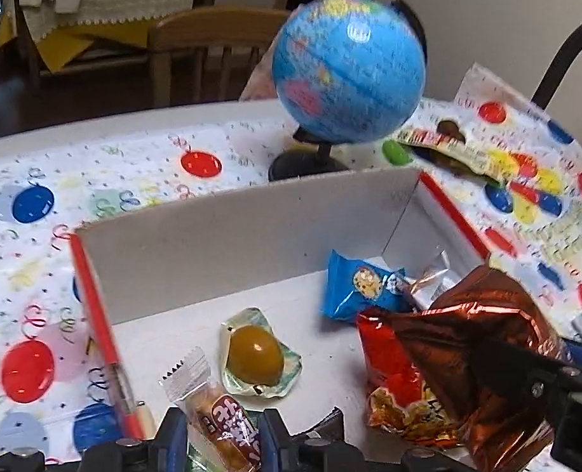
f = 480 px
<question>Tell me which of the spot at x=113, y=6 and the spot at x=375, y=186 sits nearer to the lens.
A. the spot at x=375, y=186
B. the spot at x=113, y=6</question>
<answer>A.</answer>
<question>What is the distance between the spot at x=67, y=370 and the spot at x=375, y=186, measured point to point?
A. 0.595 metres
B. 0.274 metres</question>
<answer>B.</answer>
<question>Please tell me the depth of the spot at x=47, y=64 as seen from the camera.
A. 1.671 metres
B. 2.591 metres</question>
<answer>A.</answer>
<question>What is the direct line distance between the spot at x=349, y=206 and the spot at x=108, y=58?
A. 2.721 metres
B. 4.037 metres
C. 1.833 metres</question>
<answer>C.</answer>
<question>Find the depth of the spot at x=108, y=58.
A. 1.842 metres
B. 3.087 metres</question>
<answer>A.</answer>
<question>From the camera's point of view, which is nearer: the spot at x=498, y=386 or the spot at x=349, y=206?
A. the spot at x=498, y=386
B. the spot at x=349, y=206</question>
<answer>A.</answer>
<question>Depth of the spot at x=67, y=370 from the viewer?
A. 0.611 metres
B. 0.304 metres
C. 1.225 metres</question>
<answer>B.</answer>
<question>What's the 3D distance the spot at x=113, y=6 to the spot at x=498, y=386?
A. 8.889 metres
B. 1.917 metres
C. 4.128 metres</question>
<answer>B.</answer>
